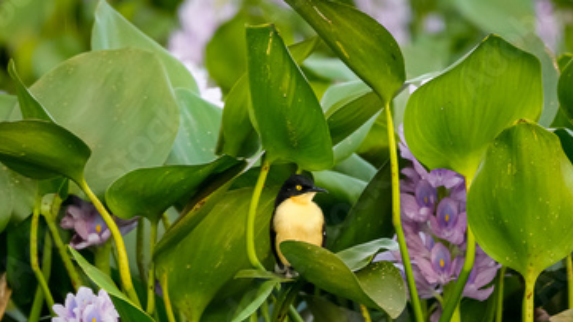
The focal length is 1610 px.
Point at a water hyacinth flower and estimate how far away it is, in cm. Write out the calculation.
Pixel: (438, 232)
Opposite edges: (402, 143), (464, 295)
Apparent span = √((464 - 402)² + (295 - 143)²) = 164 px
Physical span ≈ 15.7 cm
Depth = focal length · physical span / apparent span = 1610 · 15.7 / 164 = 154.1 cm
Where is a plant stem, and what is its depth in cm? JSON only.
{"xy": [413, 289], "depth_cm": 145.0}
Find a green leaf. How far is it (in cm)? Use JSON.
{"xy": [27, 148], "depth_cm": 142.3}
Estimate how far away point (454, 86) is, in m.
1.404
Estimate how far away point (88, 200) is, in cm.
160.1
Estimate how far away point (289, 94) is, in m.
1.405
